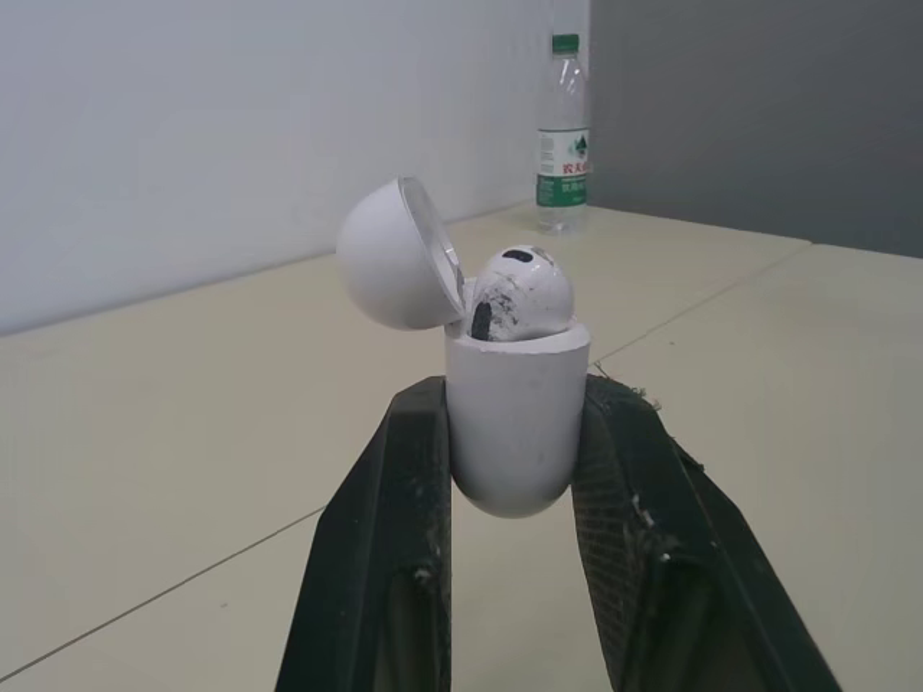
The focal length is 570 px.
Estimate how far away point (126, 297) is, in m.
0.59
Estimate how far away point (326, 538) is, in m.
0.06
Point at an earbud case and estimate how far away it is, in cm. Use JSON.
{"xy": [517, 420], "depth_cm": 7.6}
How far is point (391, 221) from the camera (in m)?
0.07
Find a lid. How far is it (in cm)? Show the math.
Pixel: (392, 254)
Endpoints: (367, 194), (425, 328)
Size in the image = sqrt((425 - 367)**2 + (328 - 194)**2) = 146 px
Actual size ~ 2.0 cm
Depth = focal length * actual size / size in the image = 570 * 2.0 / 146 = 7.8 cm
